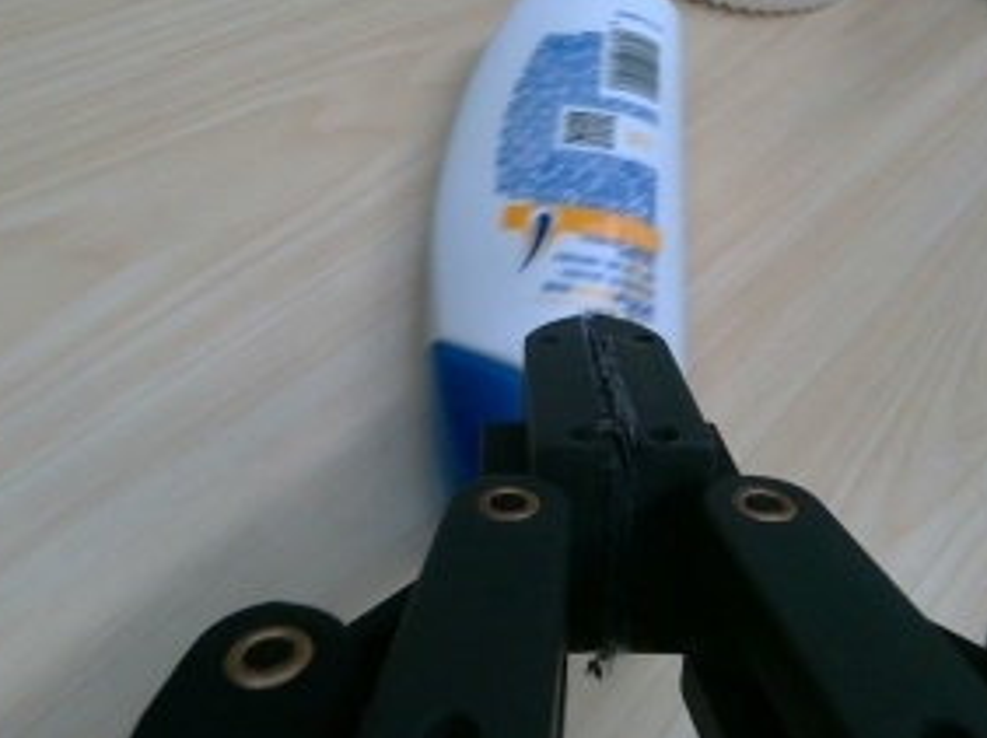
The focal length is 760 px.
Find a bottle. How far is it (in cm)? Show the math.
Pixel: (561, 155)
Edges: (432, 230), (684, 230)
Apparent span = 684 - 432 = 252 px
Physical span ~ 5.9 cm
Distance from the camera = focal length * physical span / apparent span = 760 * 5.9 / 252 = 17.8 cm
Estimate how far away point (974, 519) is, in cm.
19.2
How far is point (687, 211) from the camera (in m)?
0.227
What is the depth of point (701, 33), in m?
0.277
